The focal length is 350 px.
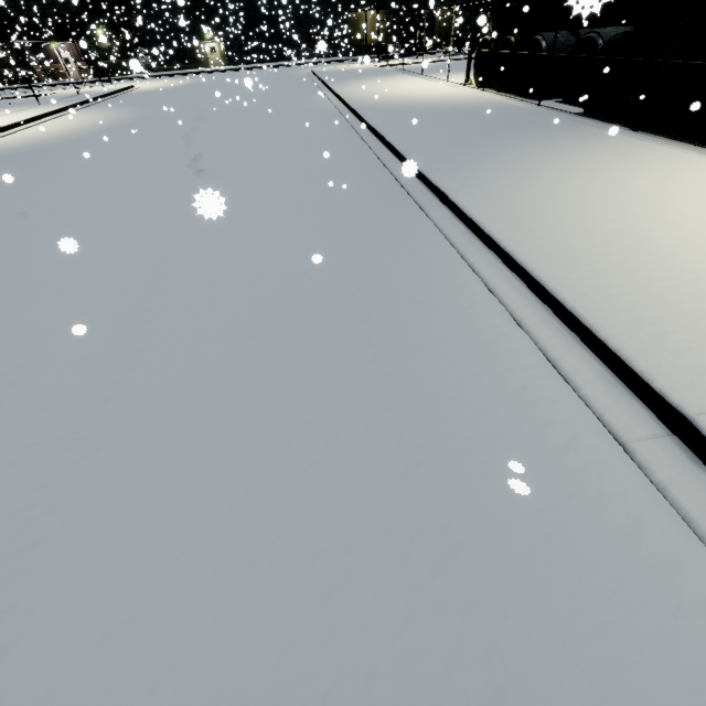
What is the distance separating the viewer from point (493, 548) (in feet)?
7.29

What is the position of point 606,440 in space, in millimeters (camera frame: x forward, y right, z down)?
(2750, 1972, 683)

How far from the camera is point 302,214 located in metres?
6.63

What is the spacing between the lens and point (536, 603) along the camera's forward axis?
79.0 inches

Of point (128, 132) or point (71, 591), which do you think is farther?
point (128, 132)

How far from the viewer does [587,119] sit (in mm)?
10719

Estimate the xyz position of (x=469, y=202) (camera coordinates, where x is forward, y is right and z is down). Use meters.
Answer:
(5.78, 1.90, -2.46)

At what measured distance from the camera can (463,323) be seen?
12.9 feet

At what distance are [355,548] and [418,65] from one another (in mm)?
37754

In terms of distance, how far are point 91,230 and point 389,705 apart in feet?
26.9

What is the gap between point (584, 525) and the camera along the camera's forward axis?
2.30 metres

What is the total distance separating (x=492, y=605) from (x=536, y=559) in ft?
1.33

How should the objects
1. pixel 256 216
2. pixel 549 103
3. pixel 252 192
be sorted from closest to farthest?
pixel 256 216 < pixel 252 192 < pixel 549 103

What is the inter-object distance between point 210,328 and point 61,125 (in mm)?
20797

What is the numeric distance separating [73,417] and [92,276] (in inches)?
118

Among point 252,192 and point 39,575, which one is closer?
point 39,575

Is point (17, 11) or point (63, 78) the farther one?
point (63, 78)

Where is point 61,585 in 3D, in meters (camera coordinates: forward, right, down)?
(2.22, -1.83, 1.46)

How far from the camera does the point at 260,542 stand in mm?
2336

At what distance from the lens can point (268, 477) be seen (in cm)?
267

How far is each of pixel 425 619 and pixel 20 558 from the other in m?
2.64

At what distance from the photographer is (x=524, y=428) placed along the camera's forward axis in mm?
2869

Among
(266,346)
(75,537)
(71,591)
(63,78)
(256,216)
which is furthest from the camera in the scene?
(63,78)
